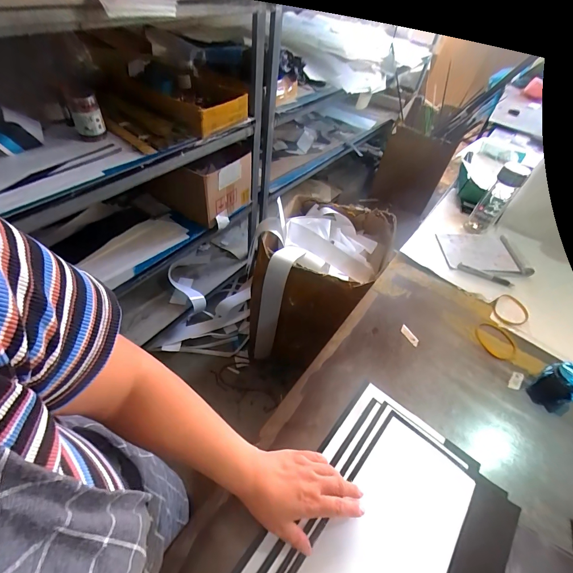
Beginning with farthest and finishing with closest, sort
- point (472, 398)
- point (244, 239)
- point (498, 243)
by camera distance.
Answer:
point (244, 239), point (498, 243), point (472, 398)

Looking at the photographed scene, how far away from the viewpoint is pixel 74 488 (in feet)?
0.544

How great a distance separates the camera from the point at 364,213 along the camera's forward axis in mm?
1463

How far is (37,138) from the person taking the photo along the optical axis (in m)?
0.860

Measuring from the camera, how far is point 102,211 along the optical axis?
3.864 feet

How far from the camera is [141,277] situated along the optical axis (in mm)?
1504

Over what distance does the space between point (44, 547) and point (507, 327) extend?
0.805 m

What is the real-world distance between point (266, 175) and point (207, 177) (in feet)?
1.612

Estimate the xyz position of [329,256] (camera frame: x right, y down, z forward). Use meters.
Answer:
(0.172, -0.120, 1.253)

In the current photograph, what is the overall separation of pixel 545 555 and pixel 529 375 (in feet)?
0.970

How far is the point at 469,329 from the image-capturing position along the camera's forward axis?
0.676 m

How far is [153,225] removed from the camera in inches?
49.21

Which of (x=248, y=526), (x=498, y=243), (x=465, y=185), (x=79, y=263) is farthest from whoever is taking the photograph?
(x=79, y=263)

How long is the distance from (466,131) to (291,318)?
65.28 inches

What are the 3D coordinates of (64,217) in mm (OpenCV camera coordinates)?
(-827, -258, 1184)

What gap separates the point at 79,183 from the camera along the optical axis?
108.9 cm

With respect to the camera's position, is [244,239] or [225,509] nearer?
[225,509]

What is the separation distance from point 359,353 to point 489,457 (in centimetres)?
25.4

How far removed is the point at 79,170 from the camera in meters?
1.043

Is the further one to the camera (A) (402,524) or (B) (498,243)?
(B) (498,243)

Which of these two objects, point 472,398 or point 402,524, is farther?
point 472,398

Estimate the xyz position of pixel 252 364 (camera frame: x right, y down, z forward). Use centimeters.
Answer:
(-15.0, 34.8, 141.4)

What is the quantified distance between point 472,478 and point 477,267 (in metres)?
0.515
